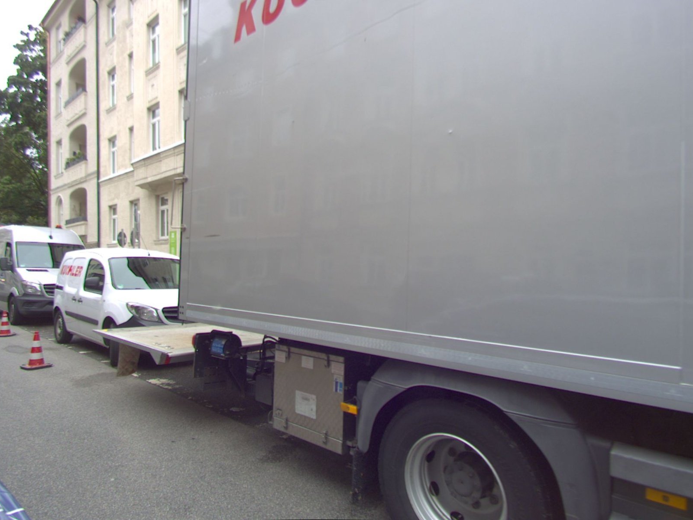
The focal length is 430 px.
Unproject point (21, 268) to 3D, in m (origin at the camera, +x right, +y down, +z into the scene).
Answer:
(-7.97, 0.22, 10.19)

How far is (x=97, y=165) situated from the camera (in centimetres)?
2384

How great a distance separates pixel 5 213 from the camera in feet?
122

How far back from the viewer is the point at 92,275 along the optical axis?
23.1ft

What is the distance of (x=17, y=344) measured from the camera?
783cm

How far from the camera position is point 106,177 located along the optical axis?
22962mm

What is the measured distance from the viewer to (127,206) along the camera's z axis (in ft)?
69.3

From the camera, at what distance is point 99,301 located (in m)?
6.40

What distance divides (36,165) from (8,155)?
4489mm

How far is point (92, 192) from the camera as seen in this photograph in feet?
79.7

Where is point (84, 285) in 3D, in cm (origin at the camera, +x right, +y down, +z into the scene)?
(-394, 38, 630)

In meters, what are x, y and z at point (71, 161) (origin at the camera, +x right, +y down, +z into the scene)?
(-17.22, -5.98, 26.17)

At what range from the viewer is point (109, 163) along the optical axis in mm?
22928

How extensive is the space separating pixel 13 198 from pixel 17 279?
36.6 m

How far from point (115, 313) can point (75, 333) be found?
1977 millimetres
